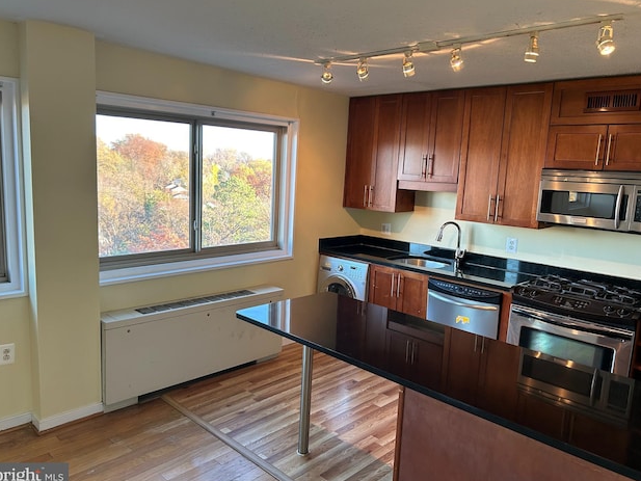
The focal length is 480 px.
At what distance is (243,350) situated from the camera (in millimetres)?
3784

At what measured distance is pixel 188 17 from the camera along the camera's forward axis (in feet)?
7.54

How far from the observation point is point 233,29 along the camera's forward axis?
97.6 inches

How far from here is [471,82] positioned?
354 centimetres

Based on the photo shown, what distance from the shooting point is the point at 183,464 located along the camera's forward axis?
8.58 ft

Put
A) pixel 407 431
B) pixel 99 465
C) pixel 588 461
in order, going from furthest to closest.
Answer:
pixel 99 465, pixel 407 431, pixel 588 461

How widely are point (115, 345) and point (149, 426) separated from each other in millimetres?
545

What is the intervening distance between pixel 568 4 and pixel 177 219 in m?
2.78

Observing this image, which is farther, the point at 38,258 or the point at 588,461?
the point at 38,258

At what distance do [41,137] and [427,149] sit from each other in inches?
112

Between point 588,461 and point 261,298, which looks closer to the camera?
point 588,461

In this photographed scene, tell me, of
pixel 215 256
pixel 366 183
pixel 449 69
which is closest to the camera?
pixel 449 69

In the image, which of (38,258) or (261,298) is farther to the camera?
(261,298)

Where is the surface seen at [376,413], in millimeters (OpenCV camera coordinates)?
(380, 1176, 3263)

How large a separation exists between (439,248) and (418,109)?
49.6 inches

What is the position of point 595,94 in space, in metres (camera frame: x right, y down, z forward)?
(1.81, -0.96, 3.16)

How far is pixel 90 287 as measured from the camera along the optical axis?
292cm

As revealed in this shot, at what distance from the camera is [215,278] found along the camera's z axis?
3779mm

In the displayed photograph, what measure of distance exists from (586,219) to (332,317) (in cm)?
193

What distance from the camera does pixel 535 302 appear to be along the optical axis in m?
3.19

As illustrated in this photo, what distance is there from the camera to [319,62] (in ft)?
10.3

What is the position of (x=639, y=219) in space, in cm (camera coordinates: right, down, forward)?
(198, -13, 299)

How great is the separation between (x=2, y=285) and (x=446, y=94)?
11.1 ft
